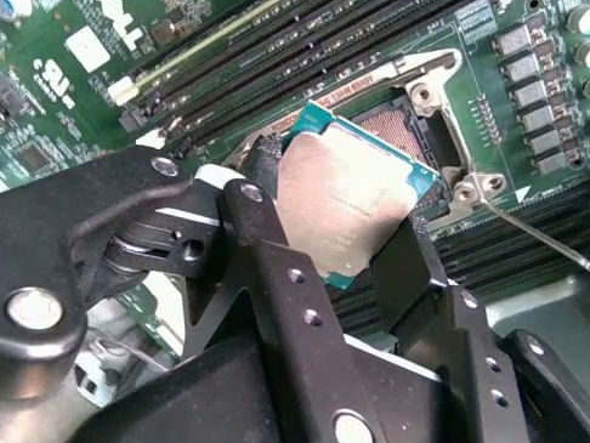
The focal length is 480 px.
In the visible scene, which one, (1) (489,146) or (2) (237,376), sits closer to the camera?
(2) (237,376)

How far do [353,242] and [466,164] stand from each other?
67mm

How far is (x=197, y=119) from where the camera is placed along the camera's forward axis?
7.45 inches

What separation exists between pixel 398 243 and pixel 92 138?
0.134m

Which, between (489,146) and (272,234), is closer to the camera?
(272,234)

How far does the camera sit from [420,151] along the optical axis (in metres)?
0.189

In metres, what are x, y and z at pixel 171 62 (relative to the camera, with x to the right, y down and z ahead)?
(-0.042, -0.054, 0.165)

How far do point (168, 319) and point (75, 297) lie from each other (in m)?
0.113

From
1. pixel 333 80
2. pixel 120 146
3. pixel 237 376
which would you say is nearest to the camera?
pixel 237 376

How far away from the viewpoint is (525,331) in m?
0.116

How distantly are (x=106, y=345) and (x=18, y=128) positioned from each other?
0.481ft

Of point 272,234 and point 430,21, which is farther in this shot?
point 430,21

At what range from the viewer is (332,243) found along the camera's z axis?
15.4 cm

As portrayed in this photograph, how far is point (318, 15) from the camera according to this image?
0.165 metres

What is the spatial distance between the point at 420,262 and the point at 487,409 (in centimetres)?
5.9

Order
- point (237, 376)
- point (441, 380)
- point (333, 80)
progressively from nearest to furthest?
1. point (237, 376)
2. point (441, 380)
3. point (333, 80)

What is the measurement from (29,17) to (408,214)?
15.3 centimetres

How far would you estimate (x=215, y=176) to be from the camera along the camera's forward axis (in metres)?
0.122

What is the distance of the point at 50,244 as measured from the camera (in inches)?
2.80

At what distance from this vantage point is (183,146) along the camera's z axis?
0.616 feet

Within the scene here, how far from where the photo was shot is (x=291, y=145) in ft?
0.449

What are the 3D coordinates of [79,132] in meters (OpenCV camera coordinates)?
(-0.089, -0.037, 0.200)

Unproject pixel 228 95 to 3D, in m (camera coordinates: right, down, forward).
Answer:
(-0.025, -0.048, 0.183)
